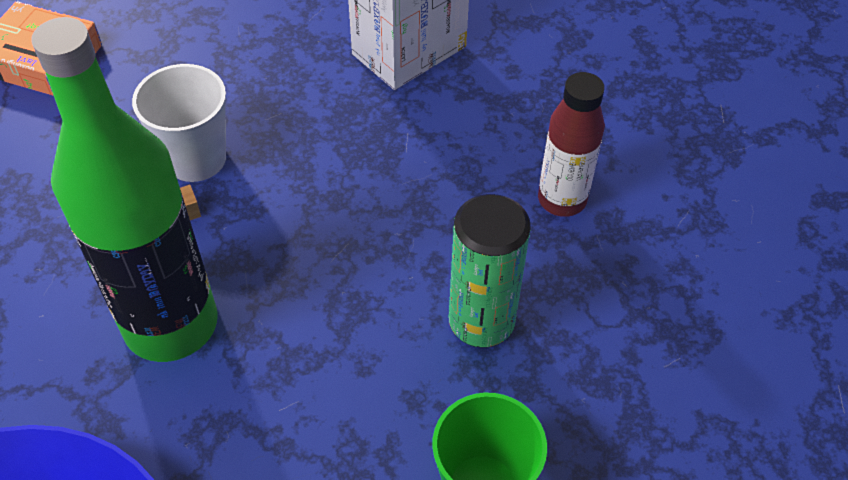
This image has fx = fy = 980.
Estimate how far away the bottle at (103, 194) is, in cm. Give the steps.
Actual size: about 7.3 cm
Endpoints: (64, 213), (171, 163)
Size in pixels = sqrt((171 - 64)^2 + (213 - 163)^2) = 118 px
Distance = focal length * actual size / size in pixels = 980 * 7.3 / 118 = 60.6 cm
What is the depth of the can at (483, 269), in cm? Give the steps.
Actual size: about 5.1 cm
Endpoints: (452, 265), (522, 276)
Size in pixels = sqrt((522 - 452)^2 + (276 - 265)^2) = 71 px
Distance = focal length * actual size / size in pixels = 980 * 5.1 / 71 = 70.4 cm
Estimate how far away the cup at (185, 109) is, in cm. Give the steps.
Actual size: about 9.7 cm
Endpoints: (159, 69), (222, 165)
Size in pixels = sqrt((222 - 159)^2 + (165 - 69)^2) = 115 px
Distance = focal length * actual size / size in pixels = 980 * 9.7 / 115 = 82.7 cm
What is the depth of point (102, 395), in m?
0.744
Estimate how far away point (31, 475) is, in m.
0.694
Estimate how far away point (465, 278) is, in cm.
69.9
